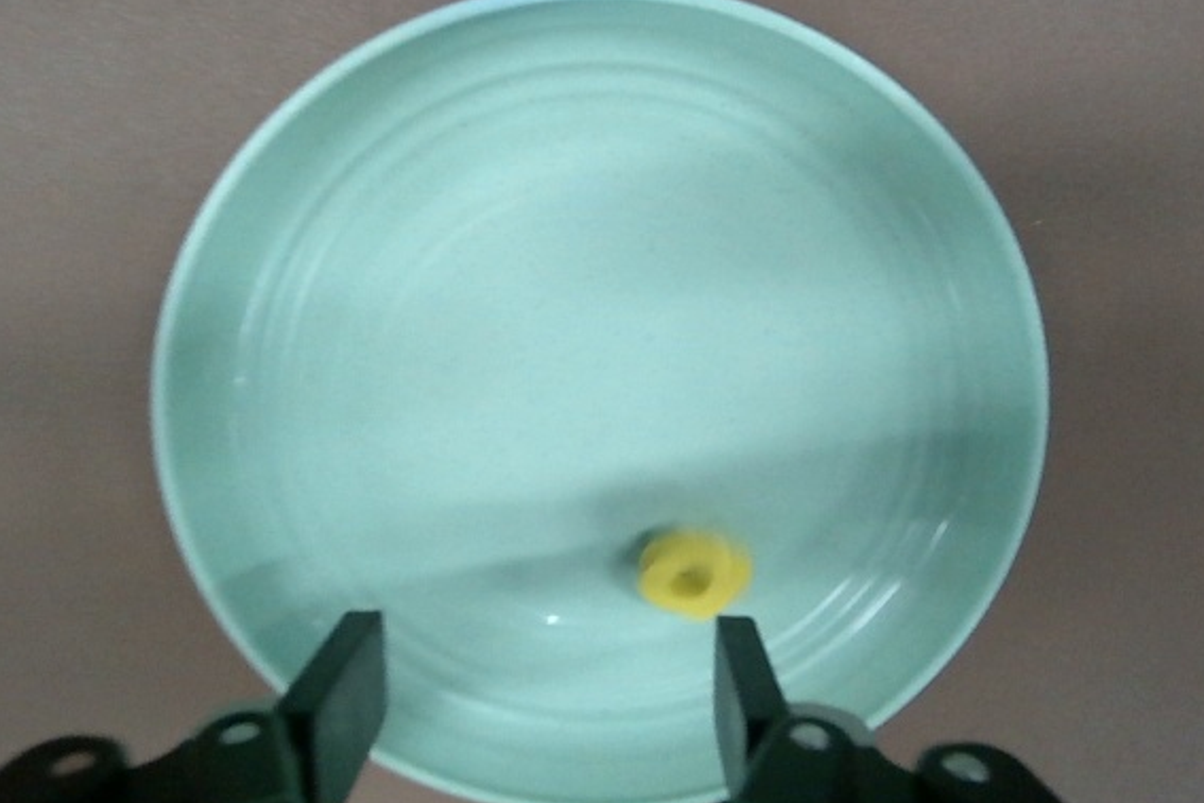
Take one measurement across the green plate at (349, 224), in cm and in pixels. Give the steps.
Real span ~ 19.5 cm
Edges: (198, 585), (996, 205)
Span in pixels = sqrt((996 - 198)**2 + (585 - 205)**2) = 884 px
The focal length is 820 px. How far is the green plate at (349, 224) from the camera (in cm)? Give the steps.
Depth = focal length * real span / span in pixels = 820 * 19.5 / 884 = 18.1 cm
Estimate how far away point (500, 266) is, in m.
0.191
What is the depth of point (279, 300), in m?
0.187
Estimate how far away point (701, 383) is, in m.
0.200
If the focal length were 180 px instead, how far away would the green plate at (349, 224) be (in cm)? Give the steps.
Depth = focal length * real span / span in pixels = 180 * 19.5 / 884 = 4.0 cm
